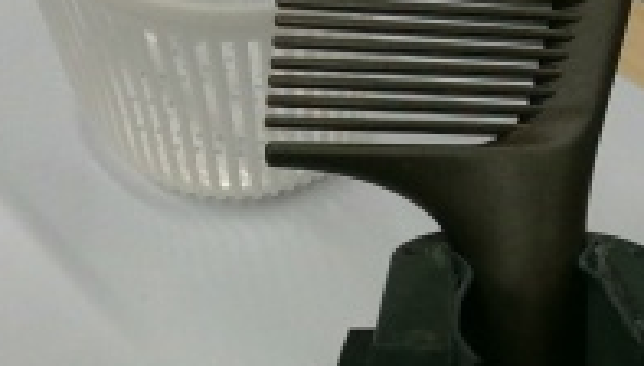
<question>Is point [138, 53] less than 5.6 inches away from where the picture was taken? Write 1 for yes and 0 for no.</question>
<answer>0</answer>
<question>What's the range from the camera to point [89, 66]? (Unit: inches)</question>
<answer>approx. 10.0 inches</answer>
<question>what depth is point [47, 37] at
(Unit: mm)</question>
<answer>approx. 354 millimeters</answer>
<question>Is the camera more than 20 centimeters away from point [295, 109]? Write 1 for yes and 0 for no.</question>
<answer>0</answer>
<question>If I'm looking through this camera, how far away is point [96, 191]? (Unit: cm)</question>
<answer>approx. 29.2 centimeters</answer>
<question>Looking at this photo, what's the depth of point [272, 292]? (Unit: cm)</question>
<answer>approx. 25.8 centimeters</answer>
